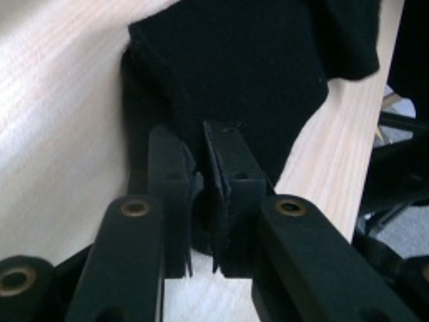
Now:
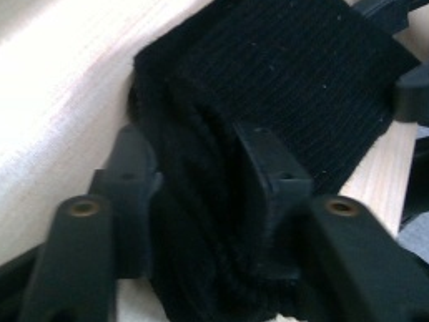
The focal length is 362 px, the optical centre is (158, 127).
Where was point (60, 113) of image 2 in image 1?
[52, 98]
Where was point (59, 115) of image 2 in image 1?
[50, 100]
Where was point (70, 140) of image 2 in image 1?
[60, 121]
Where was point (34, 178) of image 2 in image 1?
[28, 153]
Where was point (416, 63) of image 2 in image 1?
moved
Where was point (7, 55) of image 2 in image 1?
[4, 47]
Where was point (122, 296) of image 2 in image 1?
hidden
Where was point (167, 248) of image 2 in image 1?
hidden
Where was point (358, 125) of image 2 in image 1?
moved
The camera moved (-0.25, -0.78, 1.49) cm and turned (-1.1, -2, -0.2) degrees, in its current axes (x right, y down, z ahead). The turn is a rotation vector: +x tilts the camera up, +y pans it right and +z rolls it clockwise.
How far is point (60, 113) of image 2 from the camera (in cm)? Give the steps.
Match in image 1: (52, 98)
Lens distortion: small
With the camera's turn undone = (52, 98) rotated by (1.1, 2, 0.2) degrees = (66, 91)
Parallax in y = 91 - 113 = -22 px
Pixels from centre = 91 - 127 = -36 px
Depth = (focal length * move down - pixels from centre * move ahead) / parallax = (362 * (-0.78) - (-36) * 1.49) / (-22) = (-282.36 - (-53.64)) / (-22) = -228.72 / (-22) = 10.4 cm
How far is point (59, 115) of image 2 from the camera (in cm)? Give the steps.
Match in image 1: (50, 100)
Lens distortion: small
With the camera's turn undone = (50, 100) rotated by (1.1, 2, 0.2) degrees = (64, 93)
Parallax in y = 93 - 115 = -22 px
Pixels from centre = 93 - 127 = -34 px
Depth = (focal length * move down - pixels from centre * move ahead) / parallax = (362 * (-0.78) - (-34) * 1.49) / (-22) = (-282.36 - (-50.66)) / (-22) = -231.7 / (-22) = 10.5 cm
